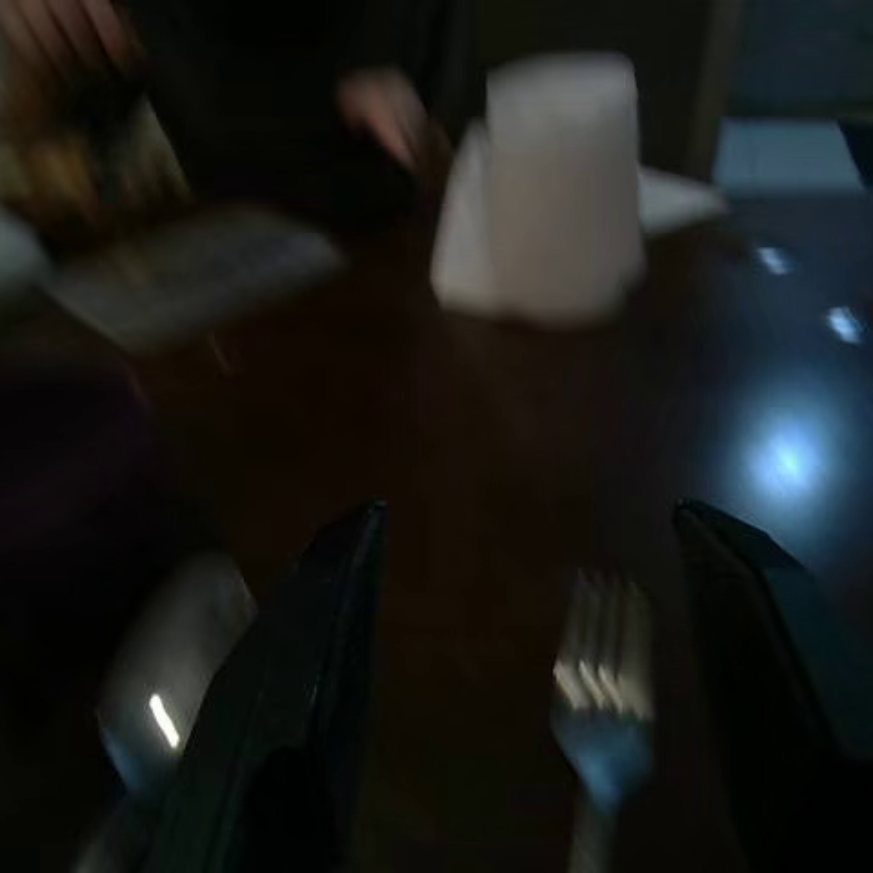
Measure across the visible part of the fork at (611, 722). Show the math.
True span ≈ 2.7 cm
Edges: (551, 722), (652, 722)
Apparent span = 652 − 551 = 101 px
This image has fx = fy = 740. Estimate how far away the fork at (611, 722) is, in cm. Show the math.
Depth = focal length × true span / apparent span = 740 × 2.7 / 101 = 19.8 cm
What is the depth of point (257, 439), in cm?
31.5
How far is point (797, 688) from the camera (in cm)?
7.1
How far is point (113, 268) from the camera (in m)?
0.458
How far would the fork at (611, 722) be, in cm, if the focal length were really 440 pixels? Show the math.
Depth = focal length × true span / apparent span = 440 × 2.7 / 101 = 11.8 cm
